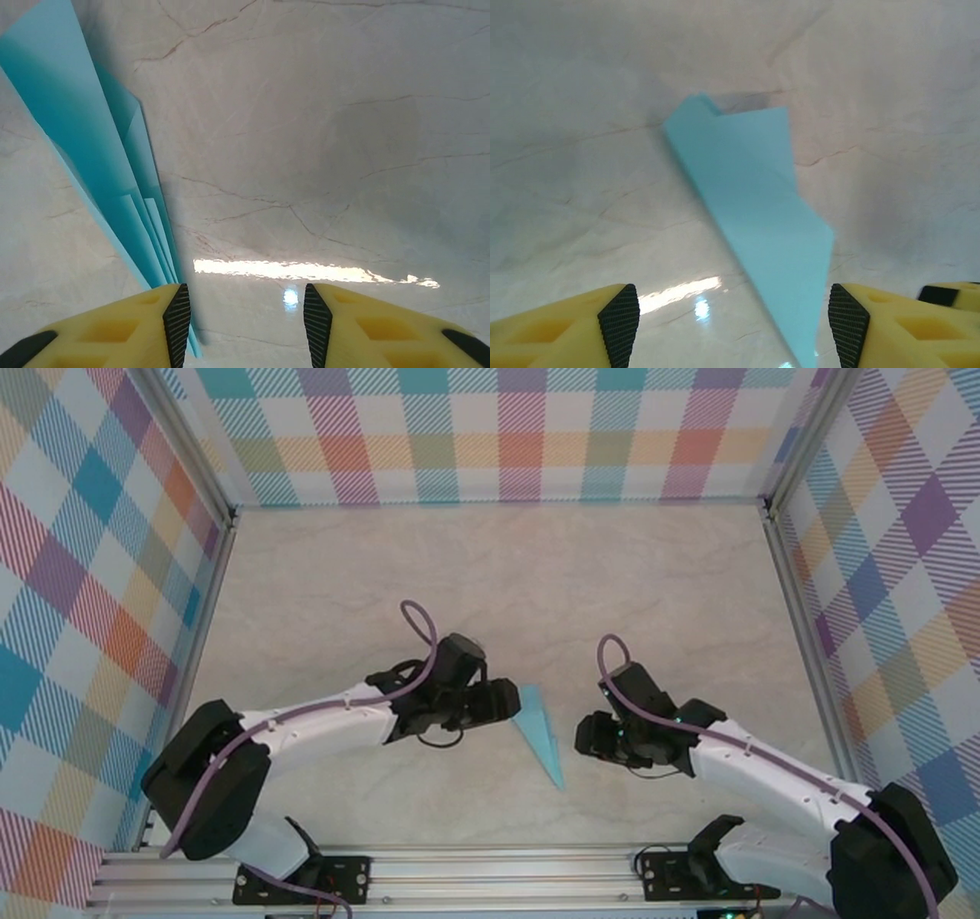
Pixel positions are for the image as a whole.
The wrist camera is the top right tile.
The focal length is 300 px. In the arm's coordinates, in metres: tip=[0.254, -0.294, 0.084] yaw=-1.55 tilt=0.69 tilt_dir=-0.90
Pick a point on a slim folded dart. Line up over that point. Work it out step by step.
Slim folded dart: at (757, 223)
Where the gripper would land: (656, 250)
Gap right in the image: about 0.062 m
Gap up in the image: about 0.008 m
Image right, in the arm's axes = (cos(yaw), sin(yaw)) = (cos(-1.55), sin(-1.55)) = (0.021, -1.000)
Image up, in the arm's axes = (-sin(yaw), cos(yaw)) = (1.000, 0.021)
Move = gap right * image right + gap up * image up = 0.062 * (0.021, -1.000) + 0.008 * (1.000, 0.021) = (0.009, -0.062) m
Goal = tip + move = (0.254, -0.294) + (0.009, -0.062) = (0.263, -0.356) m
Length of the move = sqrt(0.009^2 + (-0.062)^2) = 0.063 m
Already lined up (within 0.02 m)? 0.063 >= 0.02, so no
